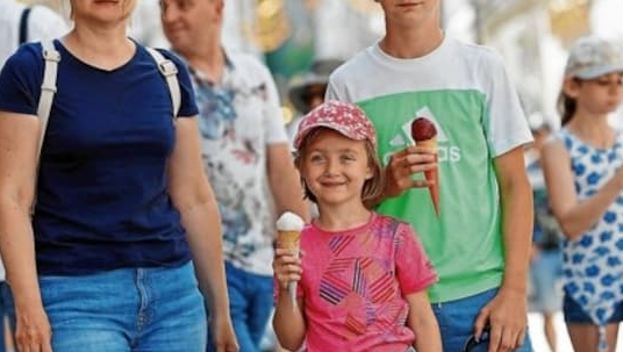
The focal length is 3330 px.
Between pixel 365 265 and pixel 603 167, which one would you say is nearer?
pixel 365 265

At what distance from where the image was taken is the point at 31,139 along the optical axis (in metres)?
8.06

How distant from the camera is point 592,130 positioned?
1229 cm

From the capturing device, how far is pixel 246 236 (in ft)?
39.2

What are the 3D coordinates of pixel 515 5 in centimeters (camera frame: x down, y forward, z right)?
(-280, 5460, 335)

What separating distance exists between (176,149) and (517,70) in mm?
48642

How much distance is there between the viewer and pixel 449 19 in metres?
56.3

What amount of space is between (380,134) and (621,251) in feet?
10.6

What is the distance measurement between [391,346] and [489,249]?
0.52 metres

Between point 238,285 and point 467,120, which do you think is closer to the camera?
point 467,120

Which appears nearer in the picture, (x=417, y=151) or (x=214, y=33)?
(x=417, y=151)

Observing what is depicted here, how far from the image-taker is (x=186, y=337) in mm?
8334

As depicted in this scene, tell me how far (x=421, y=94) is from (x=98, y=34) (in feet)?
2.96

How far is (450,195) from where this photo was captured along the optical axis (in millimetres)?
8624

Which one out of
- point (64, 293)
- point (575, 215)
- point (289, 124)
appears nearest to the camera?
point (64, 293)

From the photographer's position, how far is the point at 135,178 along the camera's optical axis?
8.23 m

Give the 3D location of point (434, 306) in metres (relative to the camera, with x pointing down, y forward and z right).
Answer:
(0.34, 8.59, 0.32)

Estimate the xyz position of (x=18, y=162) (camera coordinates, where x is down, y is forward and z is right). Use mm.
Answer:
(-34, 8048, -709)

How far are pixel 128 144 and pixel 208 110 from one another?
3775 millimetres

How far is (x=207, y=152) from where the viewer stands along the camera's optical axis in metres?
11.9

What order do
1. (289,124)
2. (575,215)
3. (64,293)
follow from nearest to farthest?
(64,293)
(575,215)
(289,124)

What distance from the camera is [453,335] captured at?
8587mm

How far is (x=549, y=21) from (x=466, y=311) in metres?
41.7
